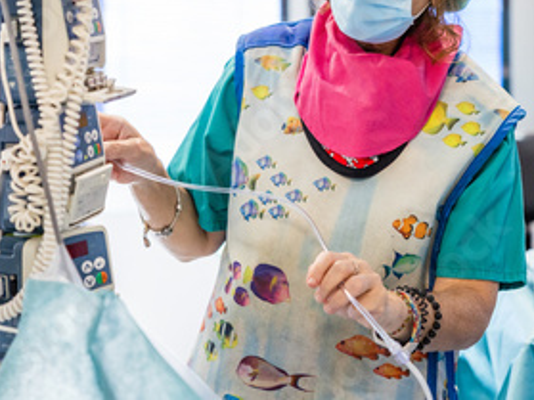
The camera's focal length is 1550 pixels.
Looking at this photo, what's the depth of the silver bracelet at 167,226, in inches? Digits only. 71.9
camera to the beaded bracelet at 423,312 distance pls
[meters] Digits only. 1.661
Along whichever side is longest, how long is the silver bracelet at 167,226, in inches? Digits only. 2.9
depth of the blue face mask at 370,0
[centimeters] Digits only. 179.3
